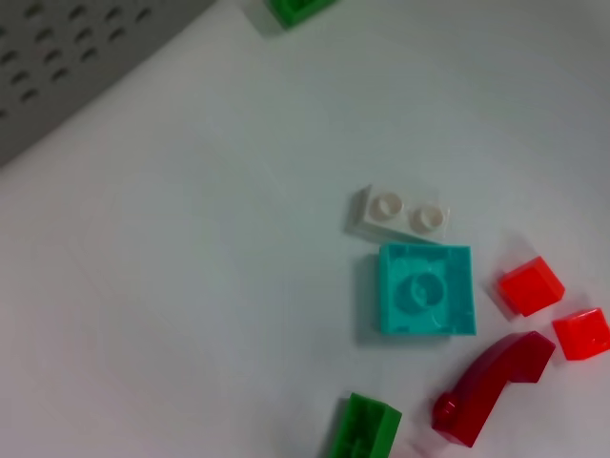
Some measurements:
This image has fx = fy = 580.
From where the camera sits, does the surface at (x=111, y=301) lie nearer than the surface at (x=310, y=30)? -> Yes
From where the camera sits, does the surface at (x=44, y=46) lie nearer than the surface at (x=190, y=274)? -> Yes
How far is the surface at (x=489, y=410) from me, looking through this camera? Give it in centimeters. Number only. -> 20
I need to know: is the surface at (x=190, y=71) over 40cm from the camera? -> No
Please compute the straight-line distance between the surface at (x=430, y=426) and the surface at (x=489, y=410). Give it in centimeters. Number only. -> 2
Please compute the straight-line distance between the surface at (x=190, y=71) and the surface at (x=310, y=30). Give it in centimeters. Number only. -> 5
